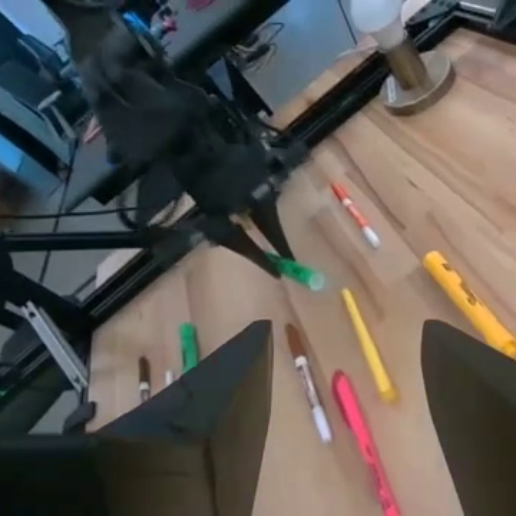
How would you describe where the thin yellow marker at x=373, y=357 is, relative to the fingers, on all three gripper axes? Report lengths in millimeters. 46 mm to the right / 163 mm down / 249 mm forward
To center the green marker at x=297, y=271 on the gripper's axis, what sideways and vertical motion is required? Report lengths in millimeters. 21 mm to the left / 109 mm down
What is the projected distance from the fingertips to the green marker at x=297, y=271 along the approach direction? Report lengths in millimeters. about 315 mm
